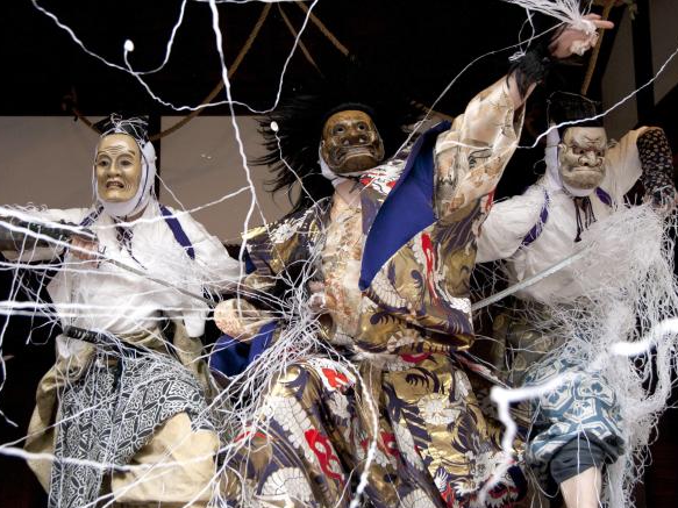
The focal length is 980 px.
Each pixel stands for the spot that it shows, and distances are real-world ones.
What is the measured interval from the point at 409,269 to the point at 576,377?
50 cm

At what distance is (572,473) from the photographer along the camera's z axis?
2375 millimetres

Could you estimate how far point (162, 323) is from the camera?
9.48ft

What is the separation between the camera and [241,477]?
2289 mm

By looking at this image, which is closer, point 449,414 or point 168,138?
point 449,414

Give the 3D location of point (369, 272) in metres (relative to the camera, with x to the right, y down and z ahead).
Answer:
(0.07, 0.05, 2.41)

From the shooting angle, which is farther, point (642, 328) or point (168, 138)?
point (168, 138)

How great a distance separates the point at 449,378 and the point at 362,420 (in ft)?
0.90

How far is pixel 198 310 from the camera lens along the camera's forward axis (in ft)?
9.33

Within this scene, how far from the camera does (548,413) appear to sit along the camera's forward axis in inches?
98.4

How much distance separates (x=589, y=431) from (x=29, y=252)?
5.46ft

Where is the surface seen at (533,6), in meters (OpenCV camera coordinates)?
(0.41, -0.52, 2.07)

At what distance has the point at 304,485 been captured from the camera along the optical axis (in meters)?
2.27

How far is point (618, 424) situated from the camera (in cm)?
247

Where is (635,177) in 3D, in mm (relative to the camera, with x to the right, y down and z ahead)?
(869, -226, 2899)

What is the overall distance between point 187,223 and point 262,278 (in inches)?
12.6

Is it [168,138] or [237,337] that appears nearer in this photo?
[237,337]

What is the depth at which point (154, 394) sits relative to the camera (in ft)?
8.65

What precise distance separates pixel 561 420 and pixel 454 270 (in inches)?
17.9

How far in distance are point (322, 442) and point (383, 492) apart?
0.80 feet

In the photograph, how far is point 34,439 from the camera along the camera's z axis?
113 inches
